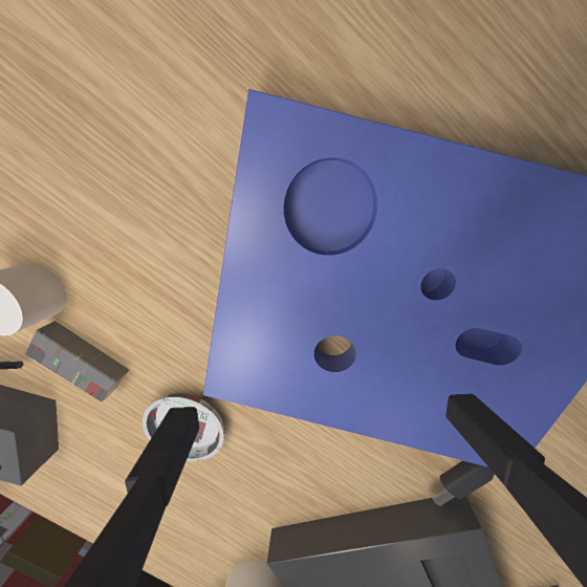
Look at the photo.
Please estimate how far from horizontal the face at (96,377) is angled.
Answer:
1°
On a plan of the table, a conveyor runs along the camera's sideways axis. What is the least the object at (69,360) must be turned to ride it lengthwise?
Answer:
39°
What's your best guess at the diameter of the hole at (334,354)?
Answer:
1 inch
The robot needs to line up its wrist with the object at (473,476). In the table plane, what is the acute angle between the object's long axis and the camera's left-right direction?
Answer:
53°
